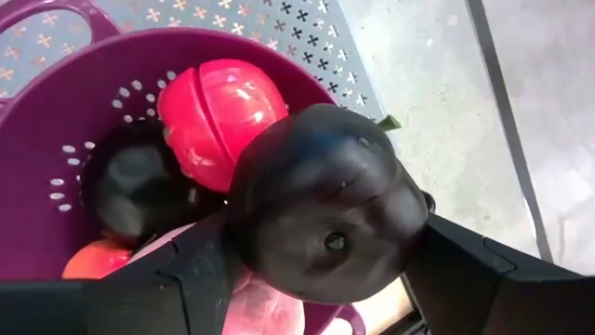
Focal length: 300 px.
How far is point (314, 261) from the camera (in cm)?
7.9
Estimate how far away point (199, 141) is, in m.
0.11
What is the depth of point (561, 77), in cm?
153.1
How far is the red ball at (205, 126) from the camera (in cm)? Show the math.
Actual size ≈ 4.6 cm
Endpoints: (179, 161), (254, 65)
Apparent size = sqrt((254 - 179)^2 + (161 - 65)^2) = 122 px
Depth = focal length * actual size / apparent size = 300 * 4.6 / 122 = 11.3 cm
